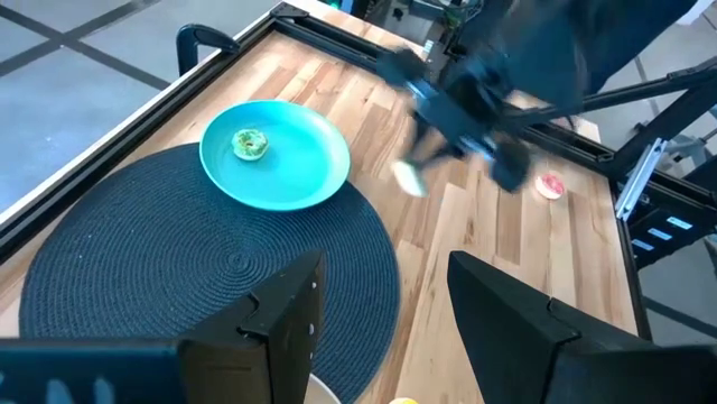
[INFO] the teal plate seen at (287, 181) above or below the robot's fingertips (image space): above
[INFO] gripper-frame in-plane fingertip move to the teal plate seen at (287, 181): left by 11 centimeters, down by 8 centimeters
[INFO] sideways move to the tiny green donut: left by 17 centimeters
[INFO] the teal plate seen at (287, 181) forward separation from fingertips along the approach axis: 39 centimeters
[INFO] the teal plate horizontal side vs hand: left
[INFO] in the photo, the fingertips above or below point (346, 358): above
